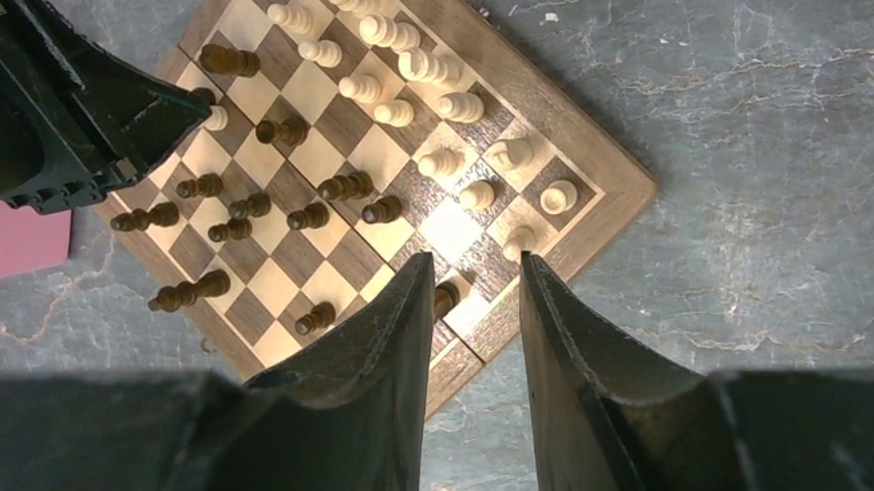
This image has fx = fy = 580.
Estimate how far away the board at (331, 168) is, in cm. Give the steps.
Actual span ≈ 28.6 cm
Edges: (185, 32), (512, 336)
Span in pixels = √((512 − 185)² + (336 − 32)²) = 446 px
Depth = focal length × actual span / span in pixels = 580 × 28.6 / 446 = 37.2 cm
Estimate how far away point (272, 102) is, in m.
0.362
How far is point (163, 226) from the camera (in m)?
0.392
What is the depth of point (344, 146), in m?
0.351
